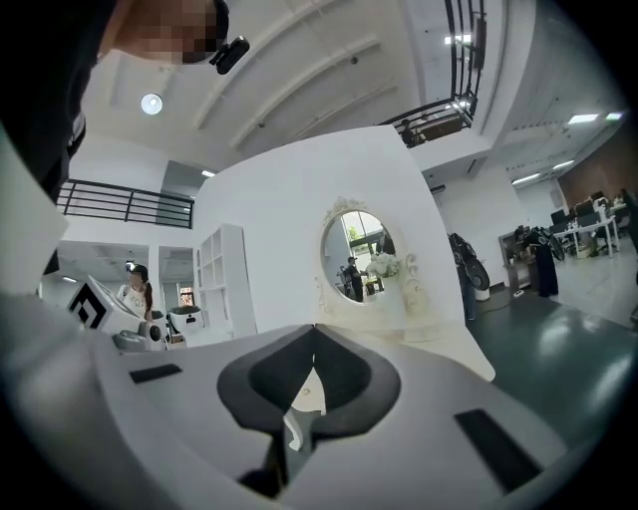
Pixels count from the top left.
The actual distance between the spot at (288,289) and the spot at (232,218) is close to 1.2m.
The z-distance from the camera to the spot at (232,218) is 1.7m.
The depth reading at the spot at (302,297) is 1.0m.
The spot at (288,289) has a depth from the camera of 1.1m.
